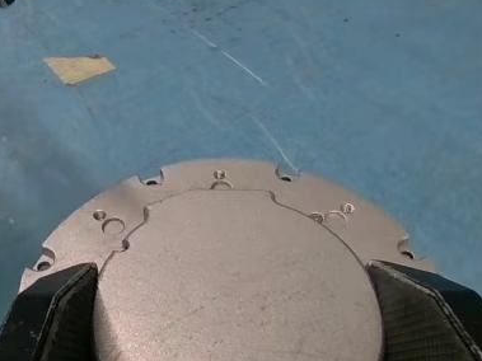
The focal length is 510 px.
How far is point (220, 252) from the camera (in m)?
0.100
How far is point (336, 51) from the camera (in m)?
0.231
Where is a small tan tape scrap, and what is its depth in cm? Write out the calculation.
Position in the image: (79, 70)
Opposite edges: (53, 71), (115, 68)
Size in pixels = sqrt((115 - 53)^2 + (71 - 68)^2) = 62 px
Physical size: about 2.9 cm
Distance = focal length * physical size / size in pixels = 510 * 2.9 / 62 = 23.9 cm
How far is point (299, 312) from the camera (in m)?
0.091
